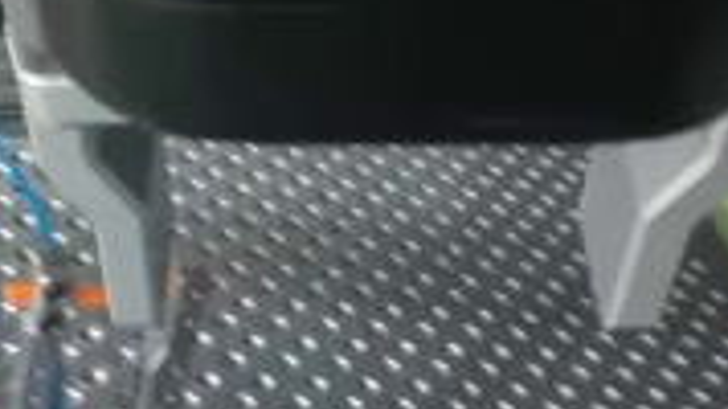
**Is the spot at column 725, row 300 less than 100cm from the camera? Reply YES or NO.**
YES

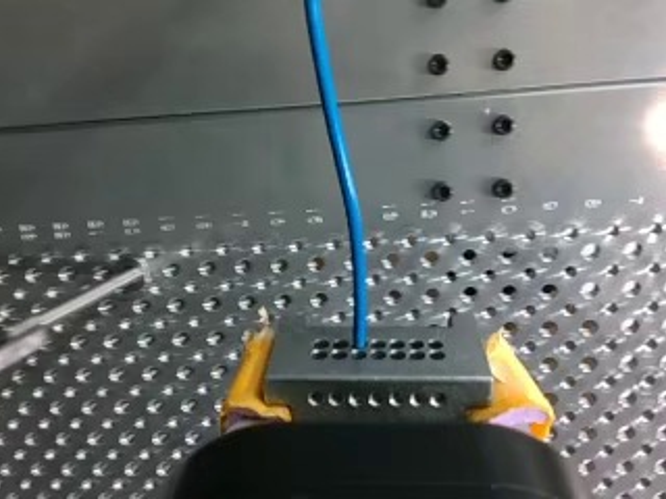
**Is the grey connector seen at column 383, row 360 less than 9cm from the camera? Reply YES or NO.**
NO

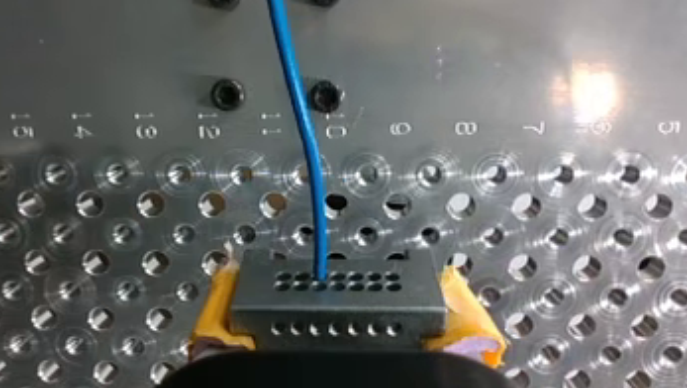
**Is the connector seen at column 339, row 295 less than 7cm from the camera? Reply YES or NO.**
NO

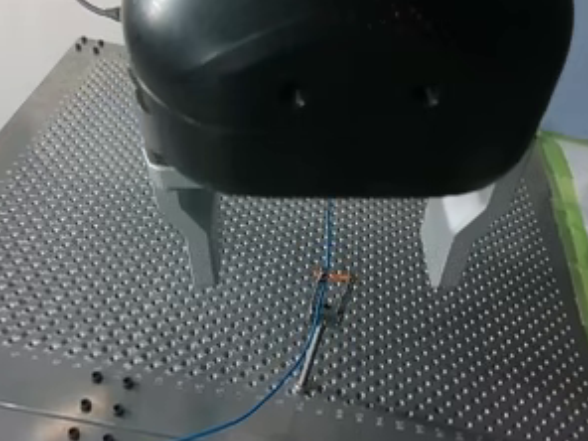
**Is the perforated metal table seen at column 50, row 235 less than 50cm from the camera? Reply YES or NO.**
NO

